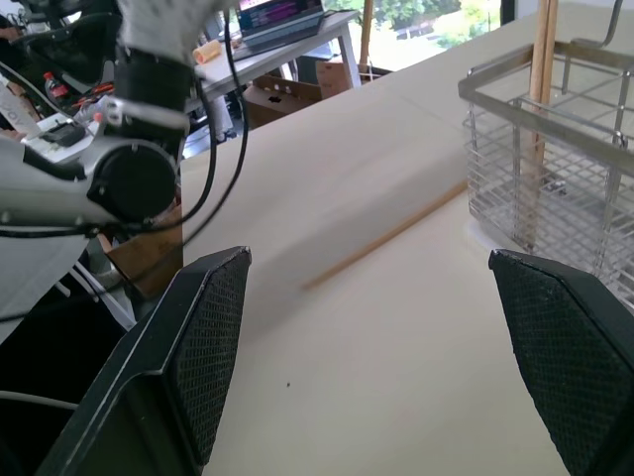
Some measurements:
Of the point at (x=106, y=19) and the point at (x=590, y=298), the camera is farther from the point at (x=106, y=19).
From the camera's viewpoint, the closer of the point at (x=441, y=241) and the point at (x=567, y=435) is the point at (x=567, y=435).
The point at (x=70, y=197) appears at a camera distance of 27.2cm.
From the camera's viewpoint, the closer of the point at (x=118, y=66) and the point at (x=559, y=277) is the point at (x=559, y=277).
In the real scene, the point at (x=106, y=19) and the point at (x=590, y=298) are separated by 35.0cm, point to point.
